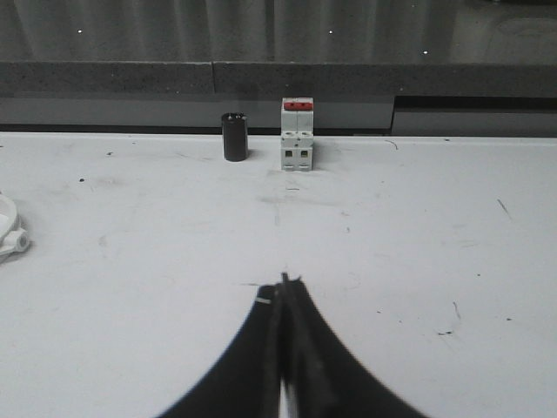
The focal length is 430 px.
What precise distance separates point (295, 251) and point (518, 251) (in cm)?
19.0

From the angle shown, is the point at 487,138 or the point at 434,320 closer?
the point at 434,320

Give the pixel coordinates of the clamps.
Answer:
[10, 234]

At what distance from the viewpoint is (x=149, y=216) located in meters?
0.42

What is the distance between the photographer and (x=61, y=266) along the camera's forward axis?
1.179ft

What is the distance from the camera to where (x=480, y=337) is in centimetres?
29.6

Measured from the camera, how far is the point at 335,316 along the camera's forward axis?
0.31 meters

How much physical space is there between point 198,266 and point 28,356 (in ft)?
0.43

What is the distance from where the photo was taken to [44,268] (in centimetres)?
35.8

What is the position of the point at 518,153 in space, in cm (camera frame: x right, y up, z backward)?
(29.1, 5.4, -51.8)

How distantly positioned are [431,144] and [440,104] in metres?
0.06

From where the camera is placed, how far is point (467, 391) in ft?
0.86

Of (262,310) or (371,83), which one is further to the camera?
(371,83)

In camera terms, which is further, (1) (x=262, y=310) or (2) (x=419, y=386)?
(2) (x=419, y=386)

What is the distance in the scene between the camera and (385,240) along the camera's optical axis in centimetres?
38.4

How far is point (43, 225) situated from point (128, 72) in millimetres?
216

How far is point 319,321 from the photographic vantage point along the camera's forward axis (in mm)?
91

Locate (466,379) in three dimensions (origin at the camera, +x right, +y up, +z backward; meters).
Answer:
(0.119, -0.112, -0.269)
